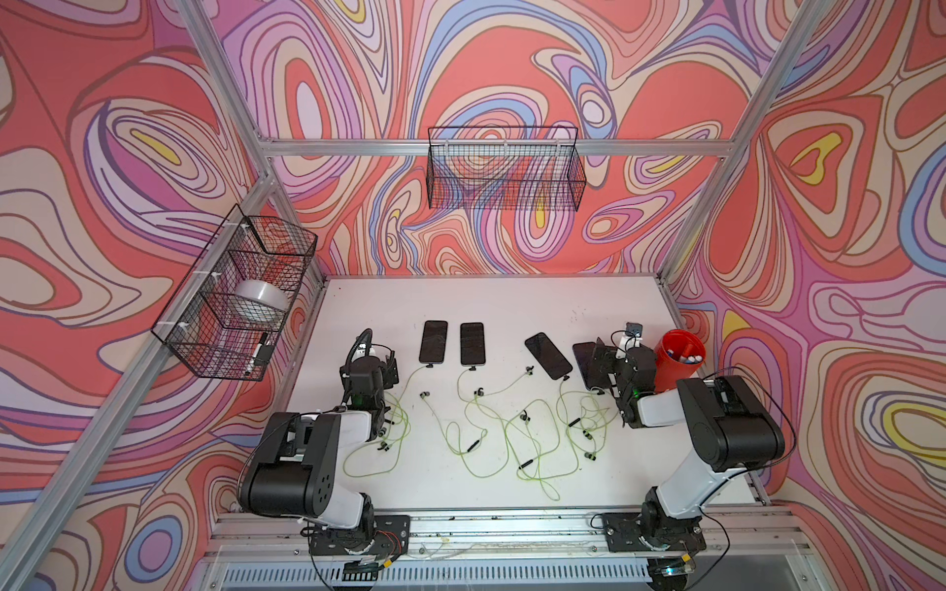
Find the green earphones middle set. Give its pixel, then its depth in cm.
(533, 441), 87.8 cm
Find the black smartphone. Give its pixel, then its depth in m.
(555, 364), 1.016 m
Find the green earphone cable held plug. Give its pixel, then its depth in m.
(592, 456), 0.848 m
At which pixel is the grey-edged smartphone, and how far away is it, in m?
(471, 334), 1.075 m
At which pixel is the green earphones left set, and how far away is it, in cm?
(487, 454), 86.3 cm
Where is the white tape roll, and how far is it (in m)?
(261, 293), 0.751 m
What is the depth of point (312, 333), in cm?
108.6
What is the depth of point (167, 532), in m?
0.648
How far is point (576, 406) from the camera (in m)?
0.932
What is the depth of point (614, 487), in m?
0.824
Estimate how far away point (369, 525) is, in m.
0.671
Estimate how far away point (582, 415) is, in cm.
90.6
